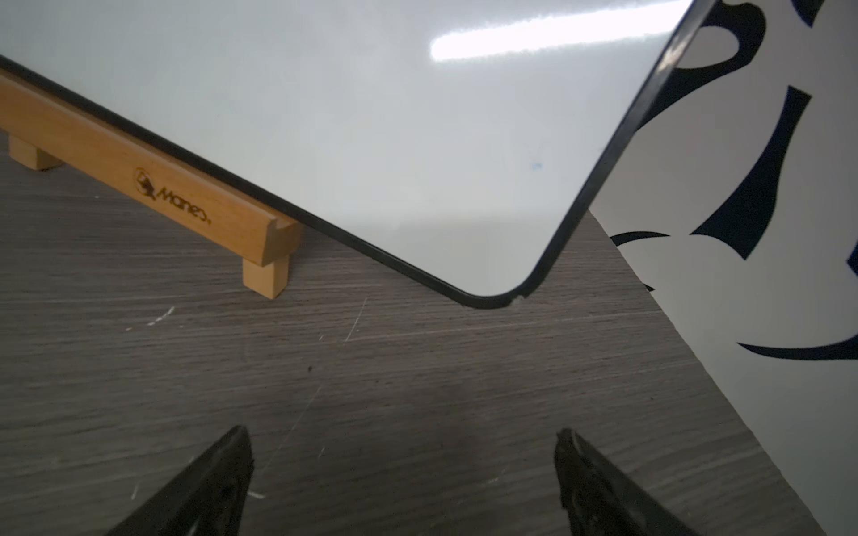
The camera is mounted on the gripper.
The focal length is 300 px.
### Give a pixel on the little wooden stand, and its distance along the optical axis in inches.
column 139, row 177, 5in

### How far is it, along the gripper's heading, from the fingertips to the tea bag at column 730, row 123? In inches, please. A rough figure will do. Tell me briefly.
There isn't a tea bag in this view.

